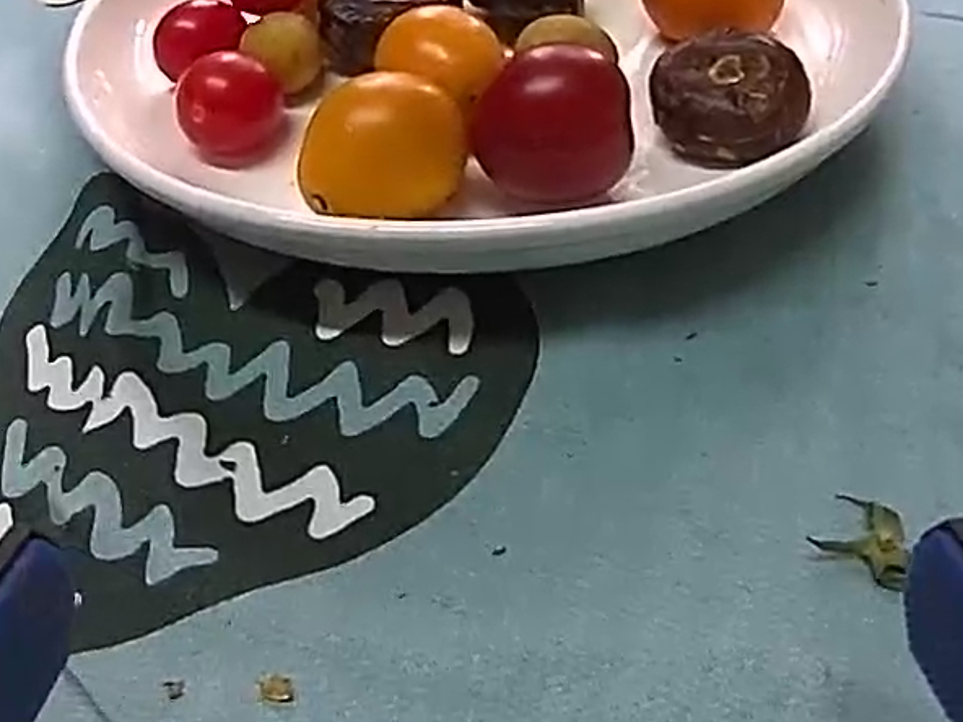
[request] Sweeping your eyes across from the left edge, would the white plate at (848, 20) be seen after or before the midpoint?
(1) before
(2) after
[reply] 2
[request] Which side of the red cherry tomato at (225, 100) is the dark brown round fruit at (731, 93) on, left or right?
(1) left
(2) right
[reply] 2
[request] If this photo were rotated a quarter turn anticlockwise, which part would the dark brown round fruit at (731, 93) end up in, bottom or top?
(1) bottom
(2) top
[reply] 2
